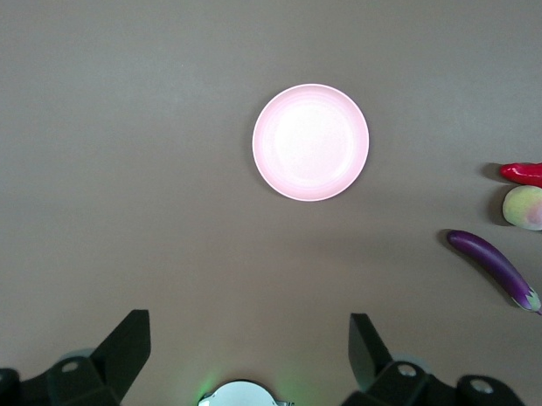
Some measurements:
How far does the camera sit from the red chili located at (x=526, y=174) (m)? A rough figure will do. 0.56 m.
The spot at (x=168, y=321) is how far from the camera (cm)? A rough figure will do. 68 cm.
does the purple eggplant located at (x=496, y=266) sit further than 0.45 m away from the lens Yes.
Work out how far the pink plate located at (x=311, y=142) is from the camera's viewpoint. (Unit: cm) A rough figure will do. 59 cm.
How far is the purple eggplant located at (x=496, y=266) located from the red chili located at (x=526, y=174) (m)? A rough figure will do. 0.17 m.
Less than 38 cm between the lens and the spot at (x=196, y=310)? No.
